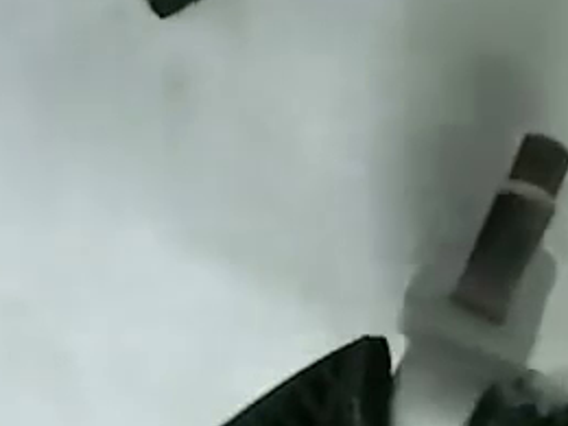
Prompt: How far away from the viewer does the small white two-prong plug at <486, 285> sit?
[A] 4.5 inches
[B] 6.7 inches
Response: A

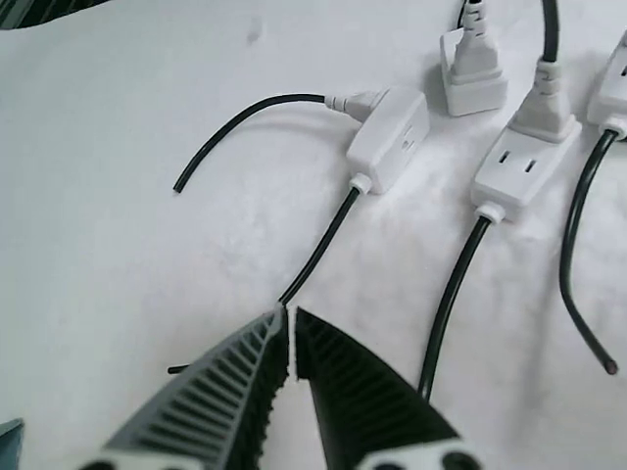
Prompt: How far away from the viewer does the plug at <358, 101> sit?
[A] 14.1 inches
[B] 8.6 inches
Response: B

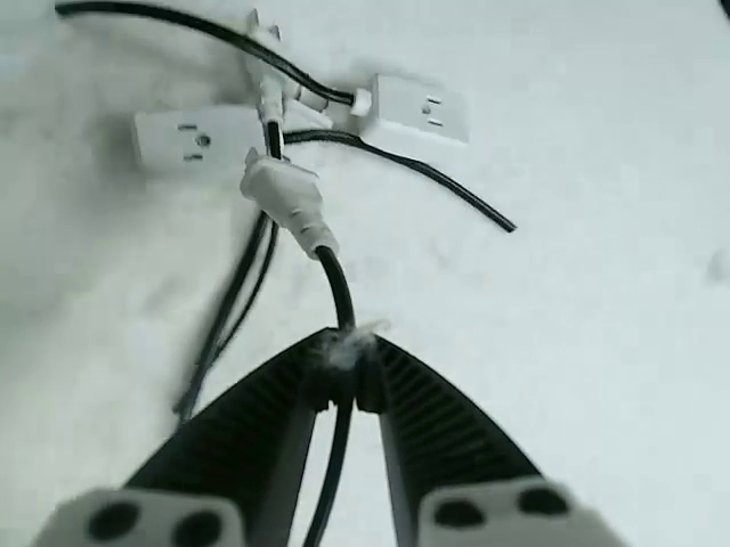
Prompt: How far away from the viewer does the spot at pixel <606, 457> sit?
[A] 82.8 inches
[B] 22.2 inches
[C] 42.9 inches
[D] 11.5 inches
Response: D

